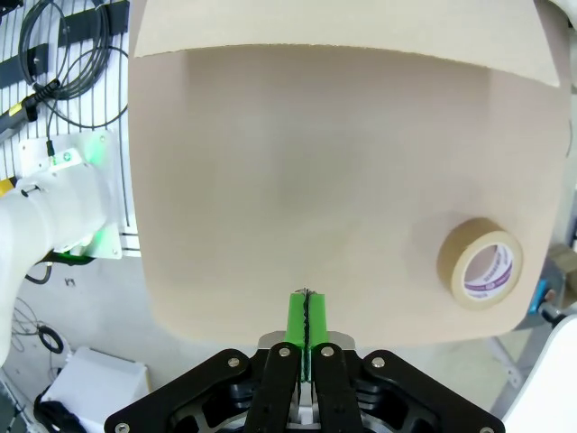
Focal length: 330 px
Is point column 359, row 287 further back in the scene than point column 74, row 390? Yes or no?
no
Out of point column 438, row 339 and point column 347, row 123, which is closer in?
point column 347, row 123
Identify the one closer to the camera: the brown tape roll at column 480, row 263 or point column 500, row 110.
point column 500, row 110
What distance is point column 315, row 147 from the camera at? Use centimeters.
36
